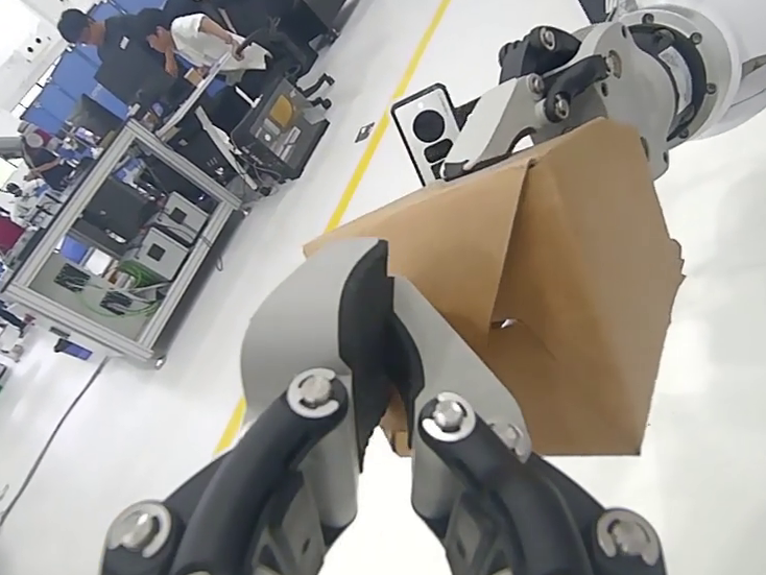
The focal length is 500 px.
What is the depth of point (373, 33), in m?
3.631
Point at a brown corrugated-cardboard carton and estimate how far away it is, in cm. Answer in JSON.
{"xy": [549, 258], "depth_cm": 13.9}
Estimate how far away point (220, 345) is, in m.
2.545
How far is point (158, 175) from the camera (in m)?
3.386
